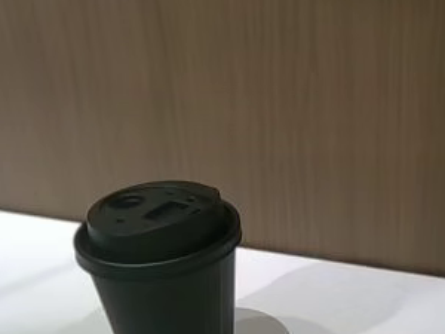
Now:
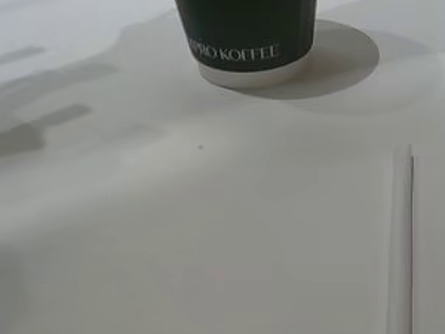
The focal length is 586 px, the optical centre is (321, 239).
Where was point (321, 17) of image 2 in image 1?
[239, 308]
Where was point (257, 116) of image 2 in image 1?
out of view
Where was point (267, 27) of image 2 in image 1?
out of view
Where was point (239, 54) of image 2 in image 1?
out of view
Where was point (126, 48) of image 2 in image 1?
out of view
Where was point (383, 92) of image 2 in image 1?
out of view
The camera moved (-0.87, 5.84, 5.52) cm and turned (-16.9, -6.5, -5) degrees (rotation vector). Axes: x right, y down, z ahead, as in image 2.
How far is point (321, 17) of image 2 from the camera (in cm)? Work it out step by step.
Same point in image 1: (239, 308)
Lens distortion: small
With the camera's turn undone = (239, 308) rotated by (16.9, 6.5, 5) degrees = (308, 129)
Parallax in y = 129 - 17 = 112 px
Pixels from centre = 129 - 239 = -110 px
Depth = (focal length * move down - pixels from centre * move ahead) / parallax = (586 * 5.84 - (-110) * 5.52) / 112 = (3422.24 - (-607.2)) / 112 = 4029.44 / 112 = 36.0 cm
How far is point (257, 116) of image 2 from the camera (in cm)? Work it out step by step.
Same point in image 1: out of view, so can't triangulate
Depth: about 28.6 cm
